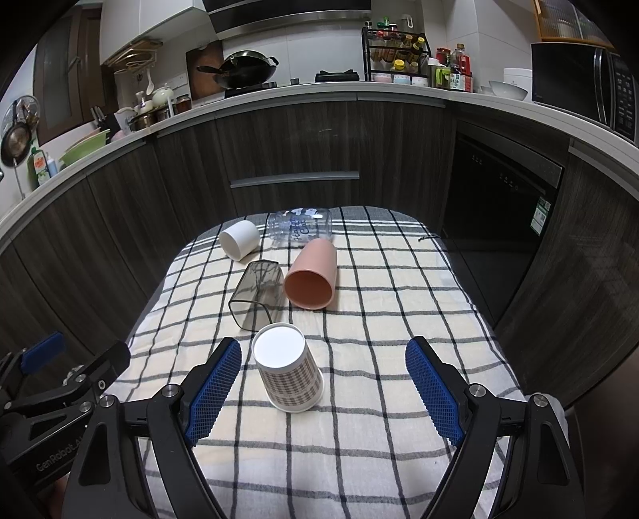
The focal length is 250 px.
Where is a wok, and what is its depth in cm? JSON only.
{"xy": [244, 72], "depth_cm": 82.8}
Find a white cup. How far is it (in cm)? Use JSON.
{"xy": [239, 240], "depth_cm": 44.4}
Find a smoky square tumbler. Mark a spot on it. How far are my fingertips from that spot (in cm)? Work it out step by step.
Where the fingertips would meet: at (324, 342), depth ≈ 12.9 cm
Smoky square tumbler: at (258, 296), depth ≈ 31.4 cm
Ahead = object depth − fingertip depth = 31.4 − 12.9 = 18.5 cm
Right of the fingertips ≈ -8.6 cm
Down from the fingertips ≈ -0.9 cm
Straight-line distance = √(ahead² + right² + down²) = √(18.5² + (-8.6)² + (-0.9)²) = 20.4 cm
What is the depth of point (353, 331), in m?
0.34
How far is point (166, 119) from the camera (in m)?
0.79
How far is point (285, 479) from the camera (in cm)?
18.8
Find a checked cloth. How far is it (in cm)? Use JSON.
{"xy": [380, 319], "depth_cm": 34.8}
